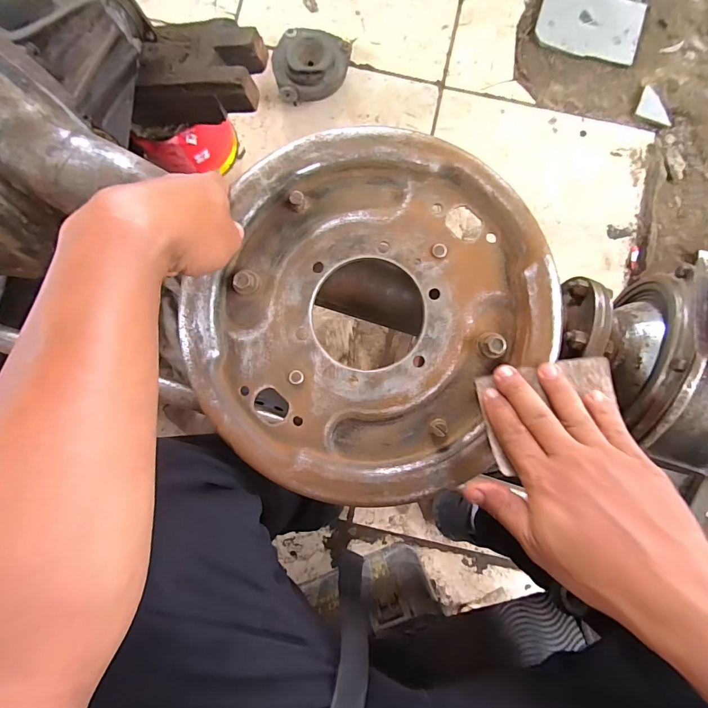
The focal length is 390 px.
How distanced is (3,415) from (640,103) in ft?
3.28

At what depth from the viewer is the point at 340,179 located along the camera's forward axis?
13.23 inches

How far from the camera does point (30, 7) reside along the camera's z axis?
1.286 feet

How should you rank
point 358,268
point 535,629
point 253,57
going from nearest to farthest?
point 358,268
point 535,629
point 253,57

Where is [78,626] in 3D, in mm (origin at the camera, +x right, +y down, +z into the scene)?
(-113, 112, 162)

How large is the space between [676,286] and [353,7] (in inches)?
30.00

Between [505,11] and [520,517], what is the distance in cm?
89.9

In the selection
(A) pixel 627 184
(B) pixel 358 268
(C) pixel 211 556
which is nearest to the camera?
(C) pixel 211 556

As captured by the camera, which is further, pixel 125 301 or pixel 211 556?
pixel 211 556

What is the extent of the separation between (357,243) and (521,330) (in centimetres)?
15.2

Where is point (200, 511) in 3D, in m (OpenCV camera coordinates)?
(-0.097, 0.100, 0.250)

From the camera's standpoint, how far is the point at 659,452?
348 millimetres

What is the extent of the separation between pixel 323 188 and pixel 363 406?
0.19 meters

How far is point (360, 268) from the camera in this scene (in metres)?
0.35

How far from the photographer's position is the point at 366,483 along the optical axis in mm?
310

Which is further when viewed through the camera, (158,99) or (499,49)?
(499,49)

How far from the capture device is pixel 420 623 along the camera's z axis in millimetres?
435

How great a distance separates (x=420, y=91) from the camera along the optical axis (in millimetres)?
729

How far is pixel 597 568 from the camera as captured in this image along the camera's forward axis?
213 mm

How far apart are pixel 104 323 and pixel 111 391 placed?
3.3 cm

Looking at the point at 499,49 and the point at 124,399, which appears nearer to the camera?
the point at 124,399

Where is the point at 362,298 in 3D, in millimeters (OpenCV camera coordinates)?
(7, -51, 362)

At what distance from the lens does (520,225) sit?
314mm
